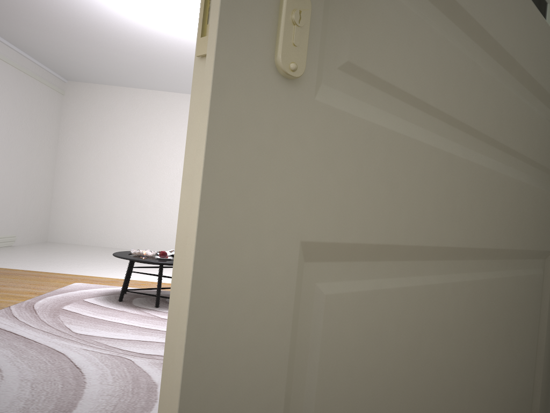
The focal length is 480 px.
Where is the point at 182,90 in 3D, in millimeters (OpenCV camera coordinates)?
(-2172, -2281, 9293)

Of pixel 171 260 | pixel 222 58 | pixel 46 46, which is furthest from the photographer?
pixel 46 46

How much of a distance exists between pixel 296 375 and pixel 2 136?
28.0 ft

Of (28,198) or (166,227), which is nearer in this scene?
(28,198)

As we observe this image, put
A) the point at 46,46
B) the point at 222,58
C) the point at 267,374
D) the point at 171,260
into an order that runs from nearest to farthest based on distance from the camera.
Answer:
the point at 222,58
the point at 267,374
the point at 171,260
the point at 46,46

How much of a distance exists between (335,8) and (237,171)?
0.66ft

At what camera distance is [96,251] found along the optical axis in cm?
850

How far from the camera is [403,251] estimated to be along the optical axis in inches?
22.0

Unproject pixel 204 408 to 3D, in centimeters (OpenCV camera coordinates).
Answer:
(-6, 15, 34)

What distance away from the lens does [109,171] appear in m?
9.48

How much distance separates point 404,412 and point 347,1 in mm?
478

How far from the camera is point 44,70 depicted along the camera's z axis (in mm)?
8603

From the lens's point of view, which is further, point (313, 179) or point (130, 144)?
point (130, 144)

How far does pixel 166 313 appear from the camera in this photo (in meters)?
4.21

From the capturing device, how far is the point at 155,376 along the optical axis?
8.79 feet

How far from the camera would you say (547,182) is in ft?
3.37

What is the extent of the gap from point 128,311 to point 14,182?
5191mm

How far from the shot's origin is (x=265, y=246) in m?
0.38

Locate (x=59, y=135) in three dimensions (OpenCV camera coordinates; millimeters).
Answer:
(-4650, -1413, 9448)

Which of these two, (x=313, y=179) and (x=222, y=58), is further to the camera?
(x=313, y=179)

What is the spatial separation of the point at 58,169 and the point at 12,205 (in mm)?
1607

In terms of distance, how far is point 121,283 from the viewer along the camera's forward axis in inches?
219

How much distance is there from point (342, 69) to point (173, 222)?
9418mm
